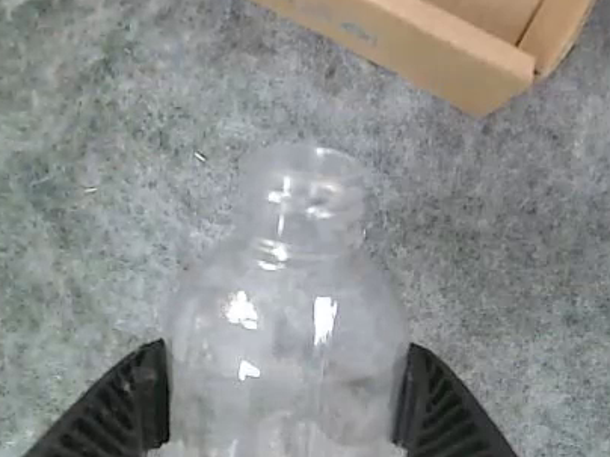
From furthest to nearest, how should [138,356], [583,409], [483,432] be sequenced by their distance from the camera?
[583,409], [138,356], [483,432]

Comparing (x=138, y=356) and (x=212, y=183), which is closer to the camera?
(x=138, y=356)

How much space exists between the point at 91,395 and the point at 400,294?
4.09 inches

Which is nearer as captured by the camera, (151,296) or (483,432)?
(483,432)

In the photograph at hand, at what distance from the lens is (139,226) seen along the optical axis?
20.0 centimetres

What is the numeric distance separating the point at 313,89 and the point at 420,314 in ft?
0.235

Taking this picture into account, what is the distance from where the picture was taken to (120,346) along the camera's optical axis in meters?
0.199

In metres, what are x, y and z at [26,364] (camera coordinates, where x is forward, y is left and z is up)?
(0.200, 0.082, -0.040)

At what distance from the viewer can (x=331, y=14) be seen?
16.7cm

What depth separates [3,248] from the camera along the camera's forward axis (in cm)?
20.2

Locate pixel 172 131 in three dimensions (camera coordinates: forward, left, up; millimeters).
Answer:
(200, 38, 28)

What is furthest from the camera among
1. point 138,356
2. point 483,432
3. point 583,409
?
point 583,409

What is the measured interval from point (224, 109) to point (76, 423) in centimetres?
11.5

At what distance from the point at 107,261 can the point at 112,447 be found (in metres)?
0.103

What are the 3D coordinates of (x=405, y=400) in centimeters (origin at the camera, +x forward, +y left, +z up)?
(12.6, -1.9, -3.2)

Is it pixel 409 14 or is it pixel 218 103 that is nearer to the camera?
pixel 409 14

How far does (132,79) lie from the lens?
20.1 centimetres

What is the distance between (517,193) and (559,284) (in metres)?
0.028

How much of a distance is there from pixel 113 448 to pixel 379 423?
5.2 centimetres

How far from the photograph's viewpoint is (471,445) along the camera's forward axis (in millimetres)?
104

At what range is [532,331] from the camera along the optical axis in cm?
19.2

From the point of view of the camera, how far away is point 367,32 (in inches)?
6.52

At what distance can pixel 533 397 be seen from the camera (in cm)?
19.2
